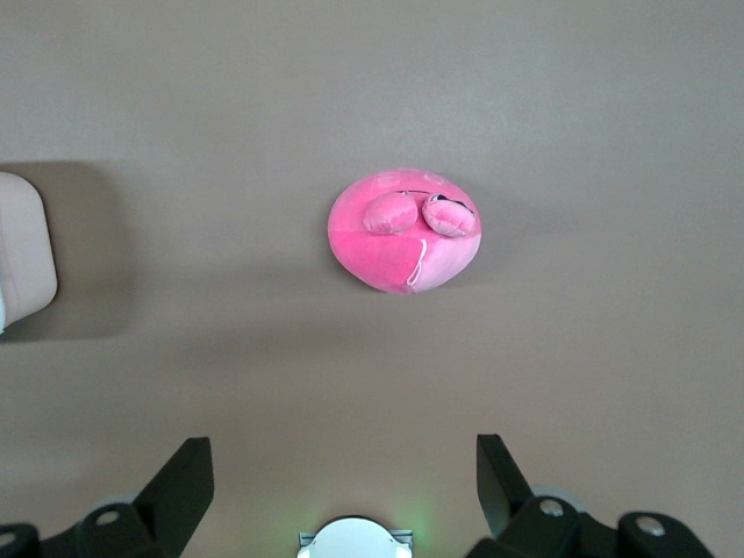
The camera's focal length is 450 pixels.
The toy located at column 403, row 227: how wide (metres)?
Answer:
0.184 metres
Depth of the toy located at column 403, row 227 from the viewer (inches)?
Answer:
17.7 inches
